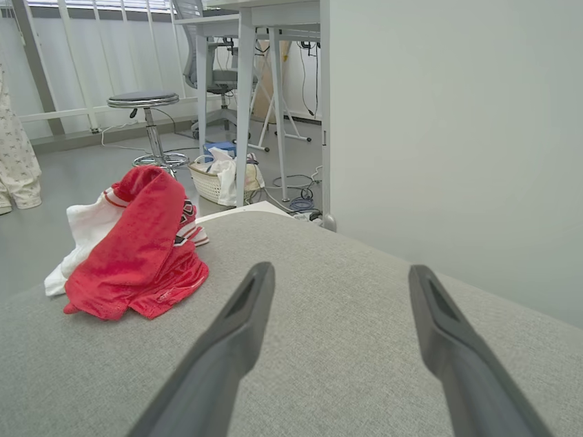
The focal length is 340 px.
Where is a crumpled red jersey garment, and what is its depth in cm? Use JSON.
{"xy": [131, 271], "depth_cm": 37.1}
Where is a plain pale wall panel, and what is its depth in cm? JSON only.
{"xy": [544, 147], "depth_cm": 50.2}
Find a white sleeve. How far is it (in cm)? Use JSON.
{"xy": [85, 234], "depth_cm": 42.2}
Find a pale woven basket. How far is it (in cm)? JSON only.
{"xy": [210, 188], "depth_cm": 155.7}
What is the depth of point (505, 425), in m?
0.060
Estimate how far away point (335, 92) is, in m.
0.732
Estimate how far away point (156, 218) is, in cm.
36.3
